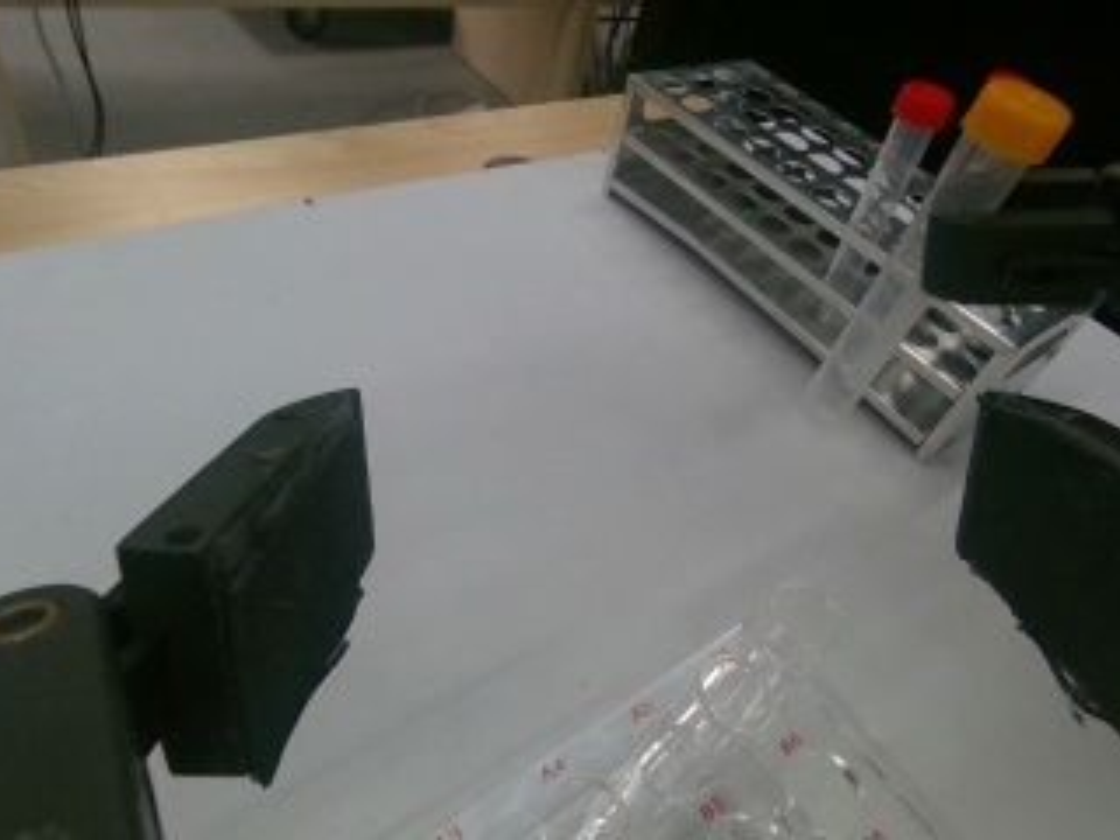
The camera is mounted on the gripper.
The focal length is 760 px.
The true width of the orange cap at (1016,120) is 2cm.
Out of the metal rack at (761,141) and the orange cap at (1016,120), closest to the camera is the orange cap.
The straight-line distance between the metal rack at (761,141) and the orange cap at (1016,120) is 23cm.
